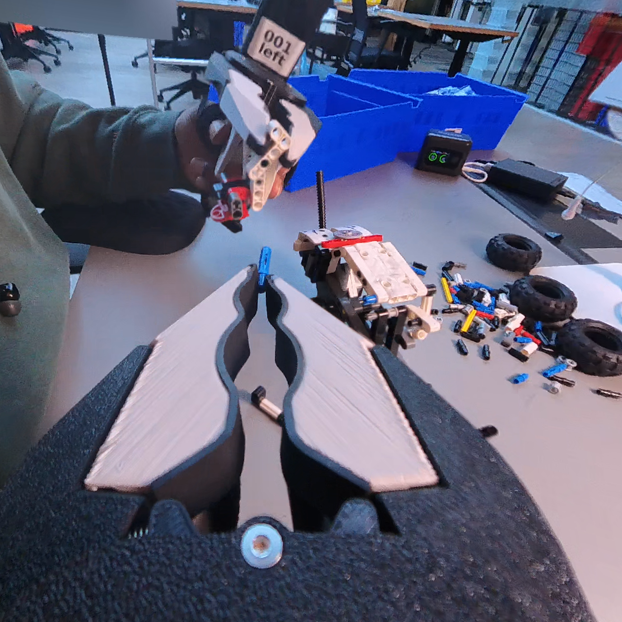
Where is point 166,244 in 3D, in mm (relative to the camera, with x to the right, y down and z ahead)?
(-158, -72, 376)

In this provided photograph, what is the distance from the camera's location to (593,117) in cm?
434.1

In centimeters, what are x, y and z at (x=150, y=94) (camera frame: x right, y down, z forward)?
(-152.1, -203.5, 324.9)

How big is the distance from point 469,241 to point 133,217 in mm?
416

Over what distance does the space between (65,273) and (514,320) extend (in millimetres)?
420

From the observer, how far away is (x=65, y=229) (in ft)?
1.201

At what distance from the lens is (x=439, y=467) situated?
0.230 ft

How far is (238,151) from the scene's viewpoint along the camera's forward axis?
0.267 m

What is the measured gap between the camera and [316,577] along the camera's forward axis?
0.049 m

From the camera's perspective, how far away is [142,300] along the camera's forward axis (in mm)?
321

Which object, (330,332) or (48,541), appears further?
(330,332)

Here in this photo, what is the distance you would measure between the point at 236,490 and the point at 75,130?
1.200 feet

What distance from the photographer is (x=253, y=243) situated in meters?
0.422

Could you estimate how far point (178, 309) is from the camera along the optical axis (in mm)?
320

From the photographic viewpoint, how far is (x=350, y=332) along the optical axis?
0.338ft

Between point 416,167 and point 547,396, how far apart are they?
1.575 feet

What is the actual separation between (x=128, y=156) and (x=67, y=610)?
38.2cm

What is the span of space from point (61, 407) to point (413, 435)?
252 millimetres

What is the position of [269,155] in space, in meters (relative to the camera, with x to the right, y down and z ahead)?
(-0.025, -0.089, 0.205)
